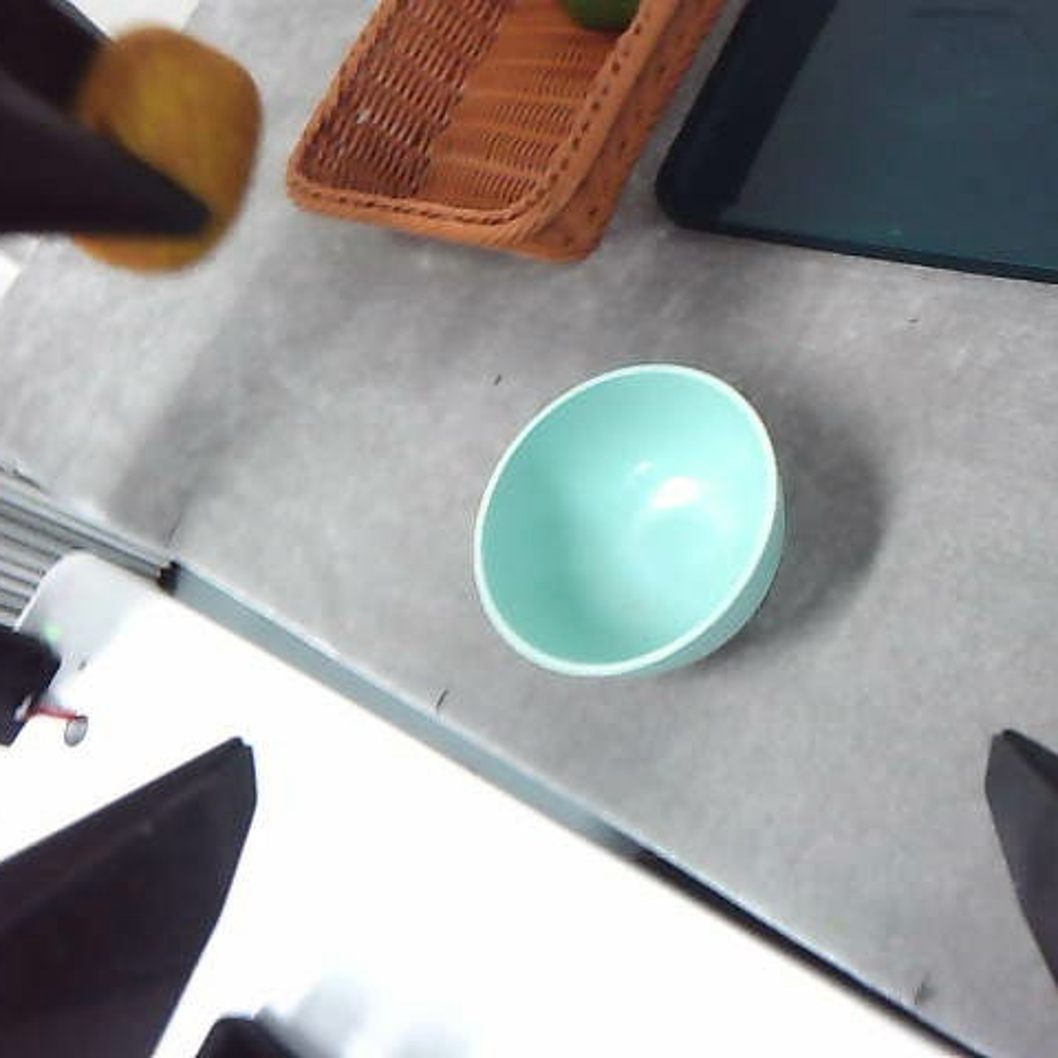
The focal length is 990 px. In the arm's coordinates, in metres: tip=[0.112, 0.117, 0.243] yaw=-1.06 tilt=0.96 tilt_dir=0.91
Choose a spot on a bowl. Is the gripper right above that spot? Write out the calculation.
Bowl: pixel (624, 519)
Spot straight below the gripper: (987, 938)
Error right in the picture: about -0.114 m
Error up in the picture: about 0.161 m
Picture right, in the arm's axes = (cos(yaw), sin(yaw)) = (cos(-1.06), sin(-1.06)) = (0.489, -0.872)
Picture up, in the arm's axes = (-sin(yaw), cos(yaw)) = (0.872, 0.489)
Move = error right * picture right + error up * picture up = -0.114 * (0.489, -0.872) + 0.161 * (0.872, 0.489) = (0.085, 0.178) m
Goal = tip + move = (0.112, 0.117) + (0.085, 0.178) = (0.197, 0.295) m
Distance to move = sqrt(0.085^2 + 0.178^2) = 0.197 m
Lined up (within 0.02 m)? 0.197 >= 0.02, so no
